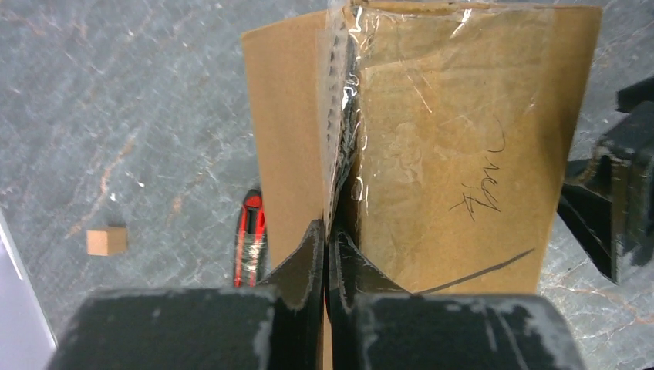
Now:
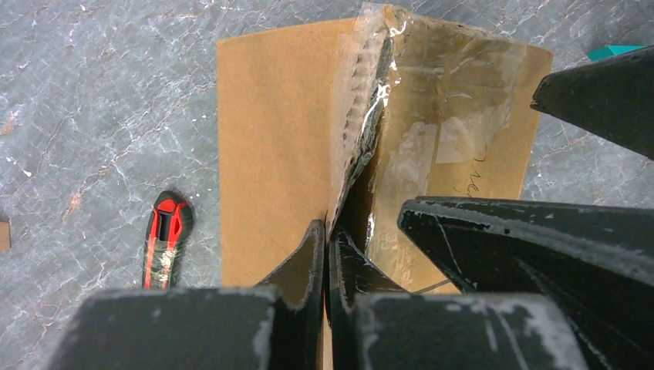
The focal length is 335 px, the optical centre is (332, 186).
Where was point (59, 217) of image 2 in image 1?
[164, 220]
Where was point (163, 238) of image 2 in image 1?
[251, 231]
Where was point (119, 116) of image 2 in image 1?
[212, 128]
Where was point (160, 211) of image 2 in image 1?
[248, 207]
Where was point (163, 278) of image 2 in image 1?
[251, 269]
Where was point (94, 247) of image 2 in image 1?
[192, 245]
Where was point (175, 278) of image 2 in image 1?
[261, 269]
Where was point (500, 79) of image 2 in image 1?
moved
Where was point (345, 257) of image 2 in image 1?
on the gripper
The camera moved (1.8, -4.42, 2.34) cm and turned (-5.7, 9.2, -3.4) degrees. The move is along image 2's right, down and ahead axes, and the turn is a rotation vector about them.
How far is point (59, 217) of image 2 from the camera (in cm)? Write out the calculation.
Match in image 1: (164, 220)
Lens distortion: small
With the camera's turn undone = (164, 220) rotated by (5.7, -9.2, 3.4) degrees = (90, 176)
Disparity in y = 176 - 217 = -41 px
Pixels from centre = 176 - 186 = -10 px
Depth = (focal length * move down - pixels from centre * move ahead) / disparity = (335 * (-4.42) - (-10) * 2.34) / (-41) = (-1480.7 - (-23.4)) / (-41) = -1457.3 / (-41) = 35.5 cm
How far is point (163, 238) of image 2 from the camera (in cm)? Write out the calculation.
Match in image 1: (251, 231)
Lens distortion: small
With the camera's turn undone = (251, 231) rotated by (5.7, -9.2, 3.4) degrees = (190, 192)
Disparity in y = 192 - 238 = -46 px
Pixels from centre = 192 - 186 = 6 px
Depth = (focal length * move down - pixels from centre * move ahead) / disparity = (335 * (-4.42) - 6 * 2.34) / (-46) = (-1480.7 - 14.04) / (-46) = -1494.74 / (-46) = 32.5 cm
